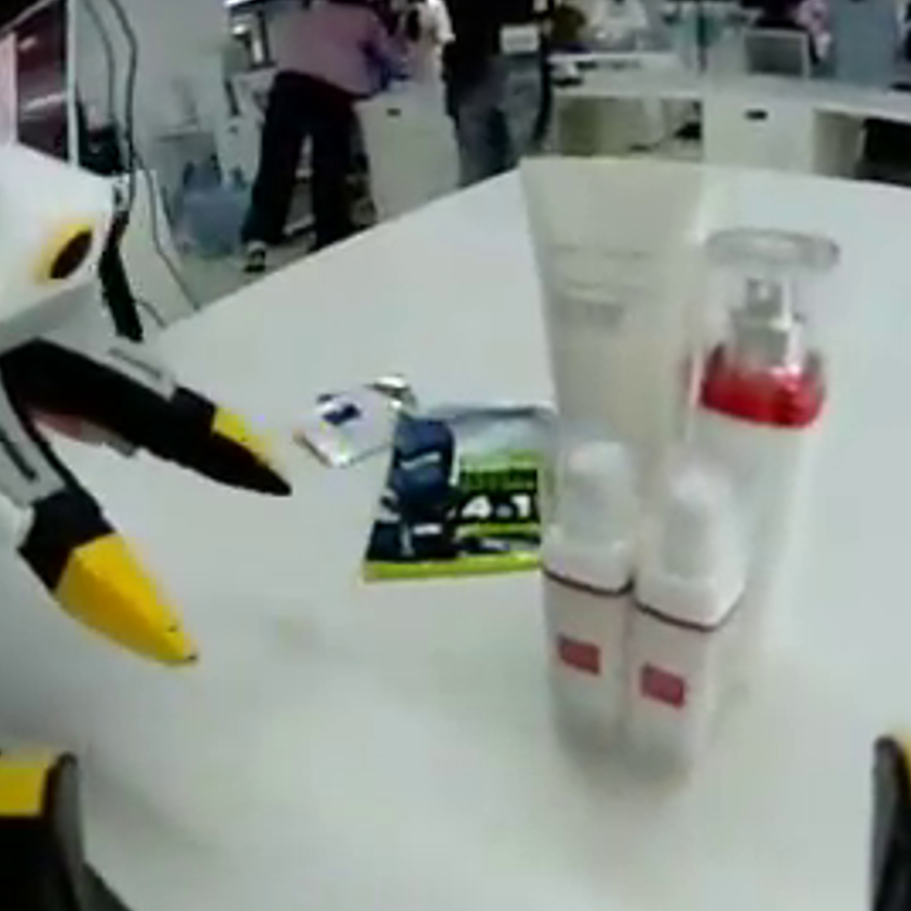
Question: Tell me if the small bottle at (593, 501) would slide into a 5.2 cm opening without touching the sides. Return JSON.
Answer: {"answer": true}

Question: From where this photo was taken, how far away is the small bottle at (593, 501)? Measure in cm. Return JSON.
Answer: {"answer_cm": 19.0}

